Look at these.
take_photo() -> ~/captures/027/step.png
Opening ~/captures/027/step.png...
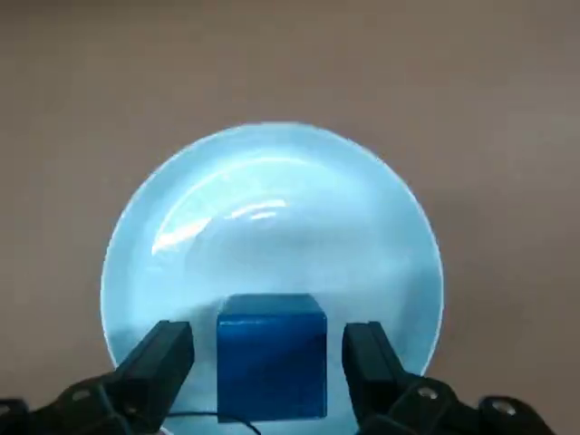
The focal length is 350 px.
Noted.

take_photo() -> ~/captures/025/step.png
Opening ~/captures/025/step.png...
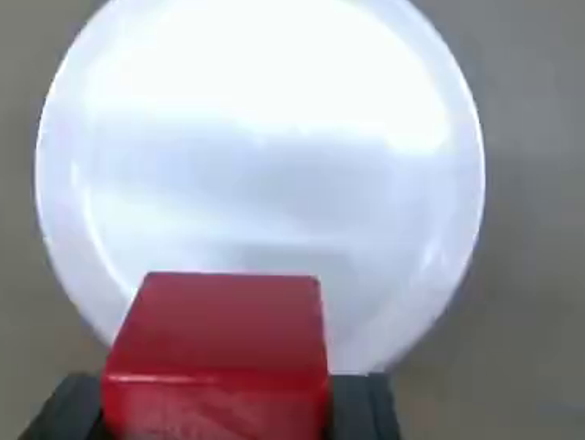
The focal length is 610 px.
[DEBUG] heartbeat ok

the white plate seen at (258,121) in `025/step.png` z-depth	254 millimeters.
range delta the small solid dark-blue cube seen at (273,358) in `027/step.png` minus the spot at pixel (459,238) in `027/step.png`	-61 millimeters.
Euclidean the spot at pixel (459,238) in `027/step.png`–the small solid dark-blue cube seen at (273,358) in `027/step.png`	137 millimeters.
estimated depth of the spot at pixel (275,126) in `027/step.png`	192 millimeters.
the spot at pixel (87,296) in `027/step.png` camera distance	196 millimeters.
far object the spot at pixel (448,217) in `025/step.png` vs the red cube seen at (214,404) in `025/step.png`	The spot at pixel (448,217) in `025/step.png`.
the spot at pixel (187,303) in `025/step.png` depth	145 millimeters.
